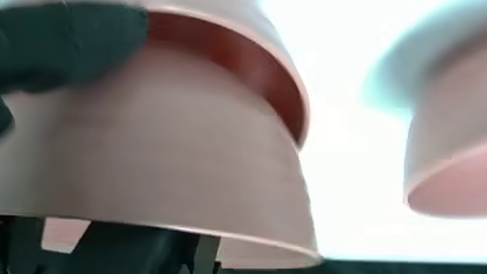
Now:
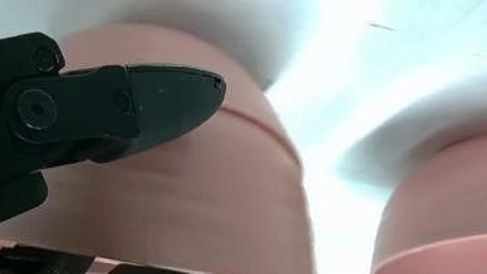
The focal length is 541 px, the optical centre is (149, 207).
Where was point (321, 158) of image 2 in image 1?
[334, 87]
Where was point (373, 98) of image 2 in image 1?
[386, 9]
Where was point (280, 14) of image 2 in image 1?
out of view
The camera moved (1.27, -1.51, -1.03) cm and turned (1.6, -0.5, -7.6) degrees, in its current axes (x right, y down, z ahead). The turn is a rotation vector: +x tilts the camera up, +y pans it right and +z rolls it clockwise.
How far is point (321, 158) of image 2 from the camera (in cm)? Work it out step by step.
Same point in image 1: (334, 87)
Lens distortion: small
Corrected for the turn = (334, 87) rotated by (-1.6, 0.5, 7.6) degrees = (352, 128)
Disparity in x = 352 - 321 = 31 px
Pixels from centre = 352 - 149 = 203 px
Depth = (focal length * move right - pixels from centre * move ahead) / disparity = (541 * 1.27 - 203 * (-1.03)) / 31 = (687.07 - (-209.09)) / 31 = 896.16 / 31 = 28.9 cm
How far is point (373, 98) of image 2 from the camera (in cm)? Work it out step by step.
Same point in image 1: (386, 9)
Lens distortion: small
Corrected for the turn = (386, 9) rotated by (-1.6, 0.5, 7.6) degrees = (413, 58)
Disparity in x = 413 - 373 = 40 px
Pixels from centre = 413 - 149 = 264 px
Depth = (focal length * move right - pixels from centre * move ahead) / disparity = (541 * 1.27 - 264 * (-1.03)) / 40 = (687.07 - (-271.92)) / 40 = 958.99 / 40 = 24.0 cm
